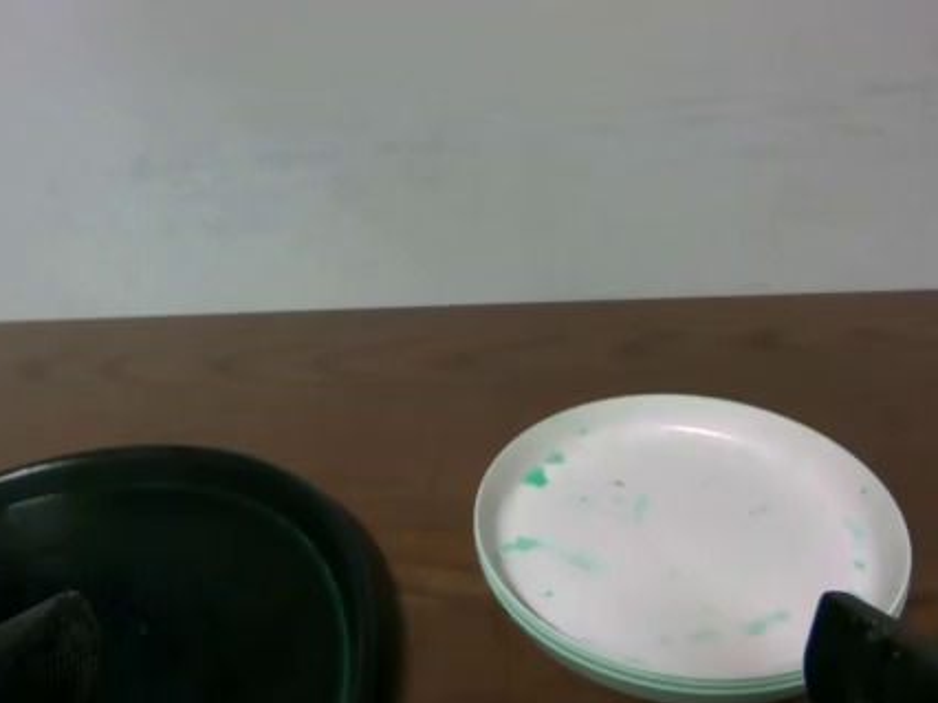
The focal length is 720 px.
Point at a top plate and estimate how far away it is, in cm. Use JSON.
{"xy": [692, 536], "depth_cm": 33.0}
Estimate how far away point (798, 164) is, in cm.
51.8
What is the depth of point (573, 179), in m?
0.553
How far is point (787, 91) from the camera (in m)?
0.496
